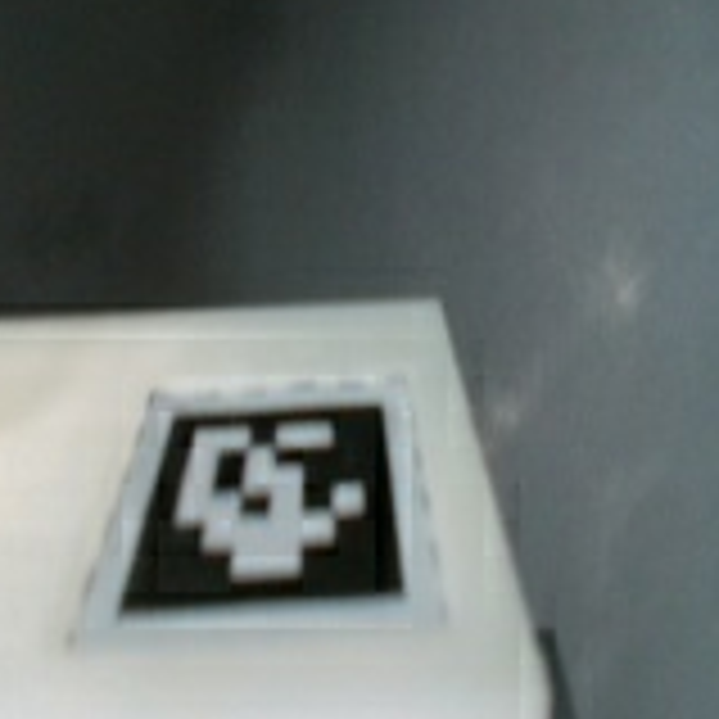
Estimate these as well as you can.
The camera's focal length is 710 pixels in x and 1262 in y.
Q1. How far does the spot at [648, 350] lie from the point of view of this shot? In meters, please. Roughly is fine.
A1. It's about 0.15 meters away.

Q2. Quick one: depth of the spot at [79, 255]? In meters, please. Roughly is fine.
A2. Around 0.13 meters.

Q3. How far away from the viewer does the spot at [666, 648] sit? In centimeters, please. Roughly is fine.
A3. About 17 centimeters.

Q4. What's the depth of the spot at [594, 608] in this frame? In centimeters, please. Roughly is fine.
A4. The depth is 16 centimeters.

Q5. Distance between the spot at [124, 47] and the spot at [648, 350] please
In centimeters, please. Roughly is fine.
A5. Approximately 11 centimeters.

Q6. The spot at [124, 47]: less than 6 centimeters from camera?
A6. no

